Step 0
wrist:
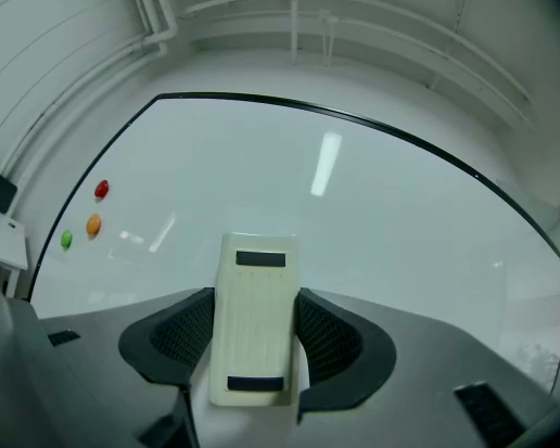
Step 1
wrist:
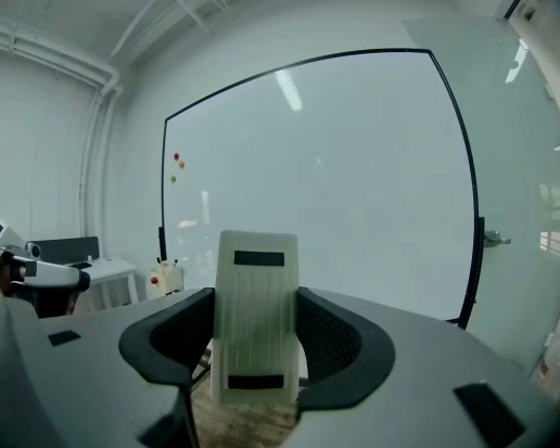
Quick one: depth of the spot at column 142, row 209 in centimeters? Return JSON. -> {"answer_cm": 122.7}
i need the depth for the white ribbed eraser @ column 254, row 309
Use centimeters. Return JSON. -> {"answer_cm": 10.3}
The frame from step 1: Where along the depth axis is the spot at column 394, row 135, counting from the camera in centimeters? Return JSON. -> {"answer_cm": 37.9}
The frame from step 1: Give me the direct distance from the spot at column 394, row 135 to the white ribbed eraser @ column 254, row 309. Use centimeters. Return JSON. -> {"answer_cm": 53.3}
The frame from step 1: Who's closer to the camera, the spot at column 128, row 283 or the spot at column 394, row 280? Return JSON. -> {"answer": "spot at column 394, row 280"}
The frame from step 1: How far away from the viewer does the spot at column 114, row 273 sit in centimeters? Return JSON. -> {"answer_cm": 93.9}
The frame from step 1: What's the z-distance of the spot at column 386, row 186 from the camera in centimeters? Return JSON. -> {"answer_cm": 40.3}
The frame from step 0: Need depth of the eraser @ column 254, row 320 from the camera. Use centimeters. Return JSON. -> {"answer_cm": 9.0}
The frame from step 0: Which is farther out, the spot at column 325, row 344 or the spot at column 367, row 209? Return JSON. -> {"answer": "spot at column 367, row 209"}
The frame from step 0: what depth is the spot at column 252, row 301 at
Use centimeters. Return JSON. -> {"answer_cm": 9.3}
